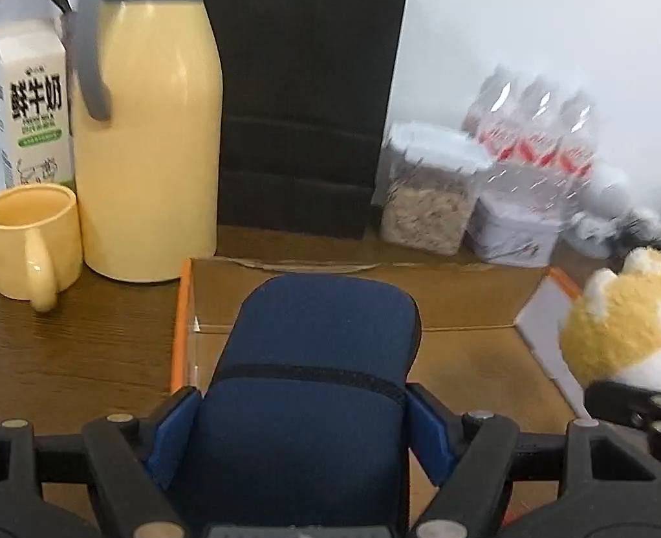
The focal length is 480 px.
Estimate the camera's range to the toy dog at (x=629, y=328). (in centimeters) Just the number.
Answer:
19.3
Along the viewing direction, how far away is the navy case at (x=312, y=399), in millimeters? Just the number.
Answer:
131
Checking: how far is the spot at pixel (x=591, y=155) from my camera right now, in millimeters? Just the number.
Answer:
595
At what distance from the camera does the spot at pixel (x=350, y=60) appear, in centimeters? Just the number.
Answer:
47.3
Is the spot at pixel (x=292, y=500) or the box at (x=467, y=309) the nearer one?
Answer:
spot at pixel (x=292, y=500)
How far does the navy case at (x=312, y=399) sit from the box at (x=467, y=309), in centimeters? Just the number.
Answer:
31.1
